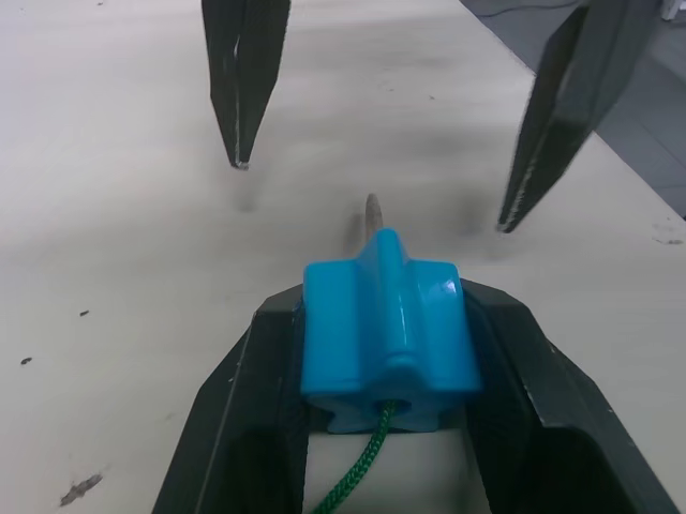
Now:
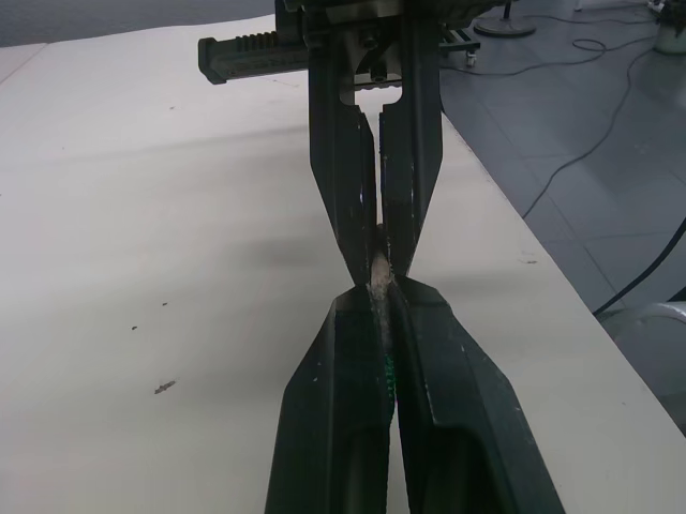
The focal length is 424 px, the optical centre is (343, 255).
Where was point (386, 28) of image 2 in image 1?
out of view
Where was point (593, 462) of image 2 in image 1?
out of view
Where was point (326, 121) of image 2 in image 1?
moved
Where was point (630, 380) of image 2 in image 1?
out of view
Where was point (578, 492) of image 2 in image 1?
out of view
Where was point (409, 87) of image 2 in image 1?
moved
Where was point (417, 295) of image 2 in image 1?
on the gripper
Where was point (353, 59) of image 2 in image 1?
out of view
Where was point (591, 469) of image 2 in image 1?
out of view
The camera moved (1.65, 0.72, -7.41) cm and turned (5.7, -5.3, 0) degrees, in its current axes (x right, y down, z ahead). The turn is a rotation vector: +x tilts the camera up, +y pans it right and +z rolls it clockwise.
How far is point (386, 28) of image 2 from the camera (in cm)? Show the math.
Same point in image 1: out of view, so can't triangulate
Estimated depth ~ 11.7 cm
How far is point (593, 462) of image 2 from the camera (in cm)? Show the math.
Same point in image 1: out of view, so can't triangulate
Estimated depth ~ 12.4 cm
